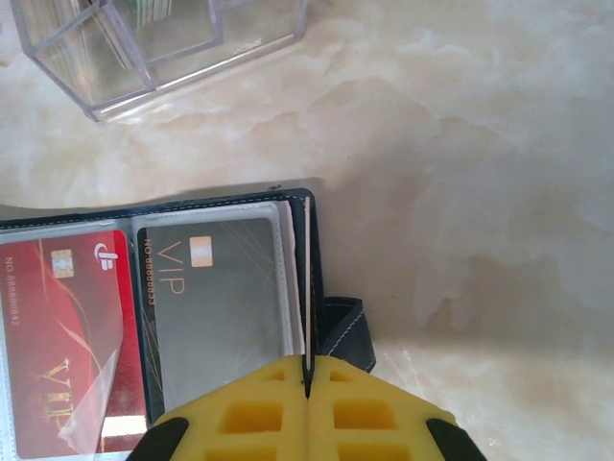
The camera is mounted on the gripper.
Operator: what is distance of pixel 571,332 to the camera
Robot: 127 mm
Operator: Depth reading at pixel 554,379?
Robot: 129 mm
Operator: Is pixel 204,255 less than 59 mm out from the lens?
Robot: no
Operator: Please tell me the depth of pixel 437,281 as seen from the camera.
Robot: 135 mm
